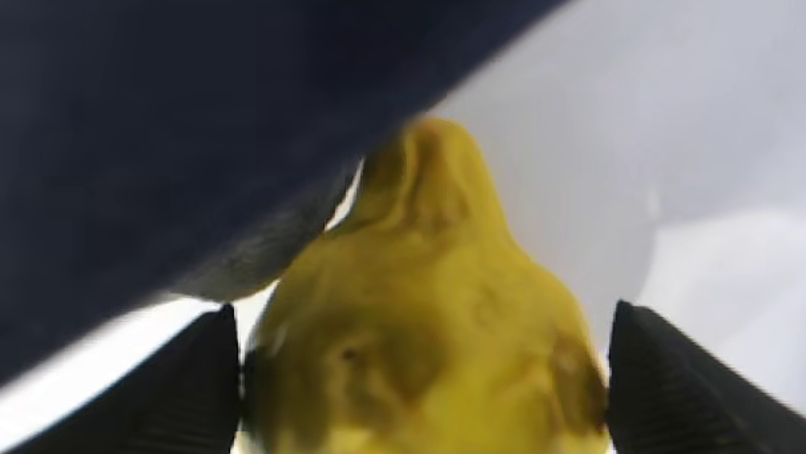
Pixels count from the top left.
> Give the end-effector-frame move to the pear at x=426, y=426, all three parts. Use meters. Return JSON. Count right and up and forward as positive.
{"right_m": 0.000, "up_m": -0.001, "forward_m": -0.018}
